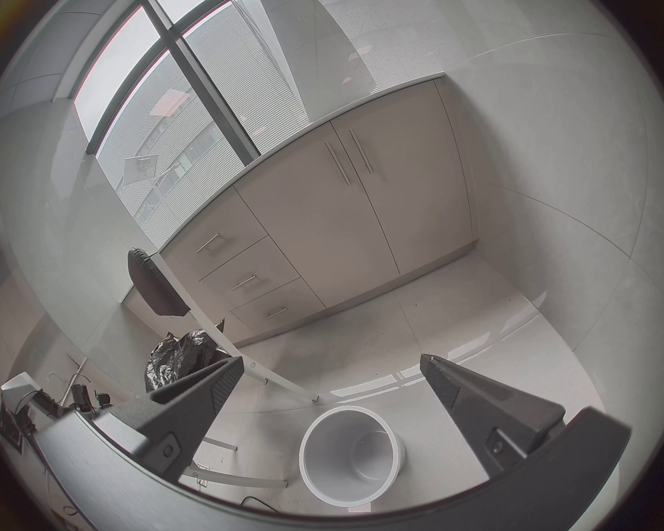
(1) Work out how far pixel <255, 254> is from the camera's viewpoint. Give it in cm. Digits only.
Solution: 70.5
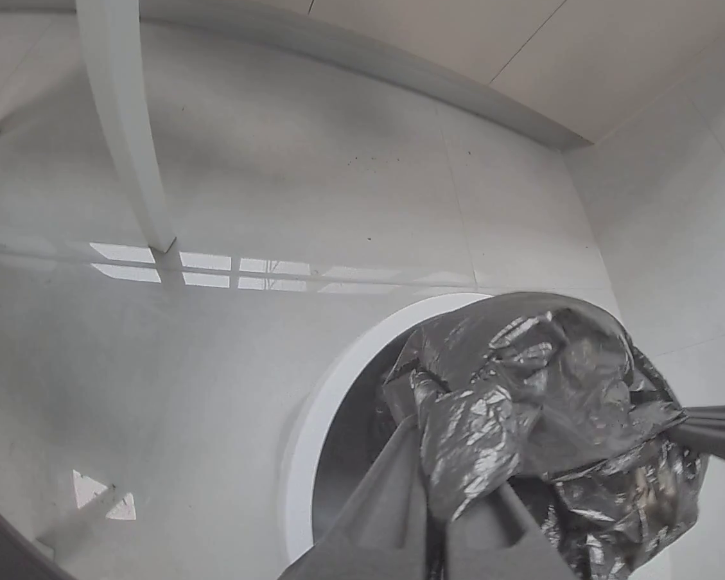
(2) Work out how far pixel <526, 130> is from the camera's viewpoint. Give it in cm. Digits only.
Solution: 75.5
